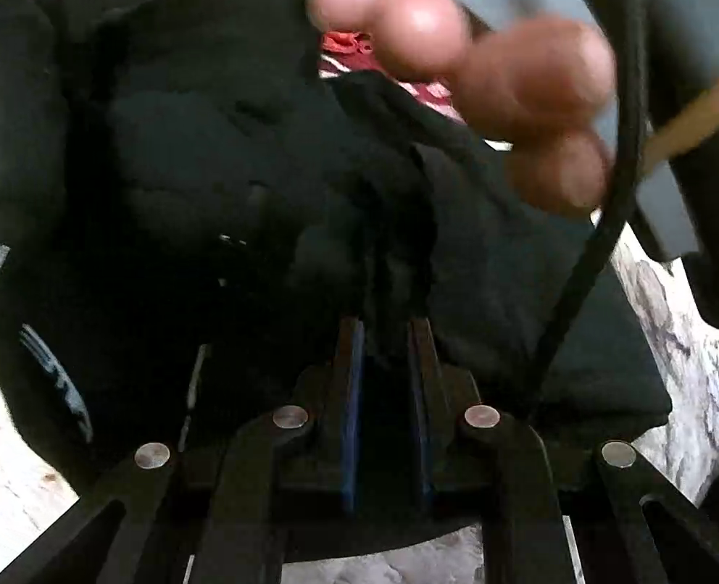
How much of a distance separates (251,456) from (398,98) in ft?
0.67

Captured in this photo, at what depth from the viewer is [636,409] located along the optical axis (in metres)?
0.17

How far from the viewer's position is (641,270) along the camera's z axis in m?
0.27

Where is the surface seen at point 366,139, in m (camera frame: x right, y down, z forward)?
(0.003, -0.072, 0.203)

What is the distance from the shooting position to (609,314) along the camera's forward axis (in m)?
0.20

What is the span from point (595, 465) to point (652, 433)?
200 millimetres

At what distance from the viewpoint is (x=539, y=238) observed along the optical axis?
0.22 m

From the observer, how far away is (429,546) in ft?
0.53

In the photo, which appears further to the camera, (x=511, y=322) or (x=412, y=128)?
(x=412, y=128)

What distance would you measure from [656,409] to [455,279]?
12.5 cm

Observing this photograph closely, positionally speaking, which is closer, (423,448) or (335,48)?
(423,448)

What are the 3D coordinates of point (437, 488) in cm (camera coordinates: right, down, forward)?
(1.3, 3.3, 6.9)

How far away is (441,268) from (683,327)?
0.22 metres

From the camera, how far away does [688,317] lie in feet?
0.87

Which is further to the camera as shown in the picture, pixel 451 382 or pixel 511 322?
pixel 511 322

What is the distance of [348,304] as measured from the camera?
170 millimetres

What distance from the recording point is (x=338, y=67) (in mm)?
279

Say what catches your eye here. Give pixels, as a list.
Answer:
- black pants (213, 159)
